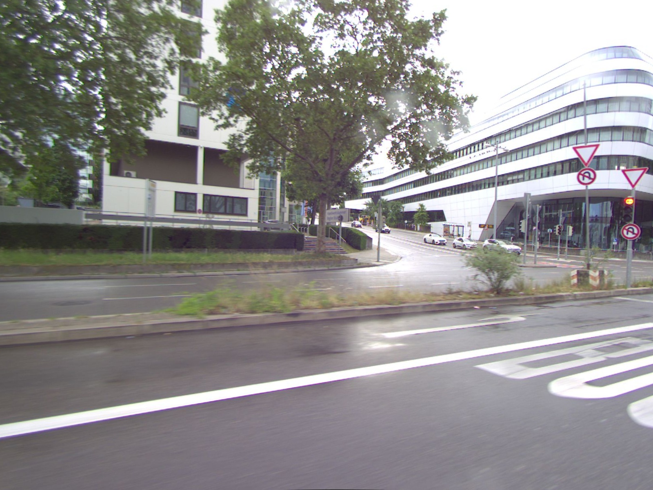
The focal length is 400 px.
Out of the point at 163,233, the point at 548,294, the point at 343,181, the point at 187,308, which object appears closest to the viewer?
the point at 187,308

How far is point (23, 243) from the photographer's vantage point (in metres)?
21.4

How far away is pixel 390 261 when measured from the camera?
28884 millimetres

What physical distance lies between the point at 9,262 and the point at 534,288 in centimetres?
1832

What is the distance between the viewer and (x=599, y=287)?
43.2 feet

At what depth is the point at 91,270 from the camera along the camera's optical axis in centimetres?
1613

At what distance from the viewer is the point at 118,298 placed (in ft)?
33.7

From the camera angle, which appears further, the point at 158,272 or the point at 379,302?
the point at 158,272

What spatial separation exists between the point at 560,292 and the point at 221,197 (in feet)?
98.2

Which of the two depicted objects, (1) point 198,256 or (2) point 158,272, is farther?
(1) point 198,256

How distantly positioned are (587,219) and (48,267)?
69192mm

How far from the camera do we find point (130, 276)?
16288 mm

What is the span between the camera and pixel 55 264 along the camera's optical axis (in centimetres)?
1587

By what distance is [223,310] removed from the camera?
734 centimetres

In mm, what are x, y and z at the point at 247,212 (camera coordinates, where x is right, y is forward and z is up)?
(-7232, 37361, 2861)

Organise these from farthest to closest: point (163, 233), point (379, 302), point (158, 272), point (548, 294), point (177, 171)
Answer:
point (177, 171)
point (163, 233)
point (158, 272)
point (548, 294)
point (379, 302)

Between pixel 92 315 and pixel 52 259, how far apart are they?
11.0 m

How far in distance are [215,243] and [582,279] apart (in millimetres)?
20400

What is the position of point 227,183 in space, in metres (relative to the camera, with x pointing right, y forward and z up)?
(-9.28, 38.08, 5.53)

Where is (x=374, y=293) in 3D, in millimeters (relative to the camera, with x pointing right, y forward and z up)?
(1134, 9381, -1092)

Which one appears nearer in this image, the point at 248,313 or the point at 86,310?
the point at 248,313

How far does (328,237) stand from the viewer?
38392mm

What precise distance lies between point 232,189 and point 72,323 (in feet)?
103
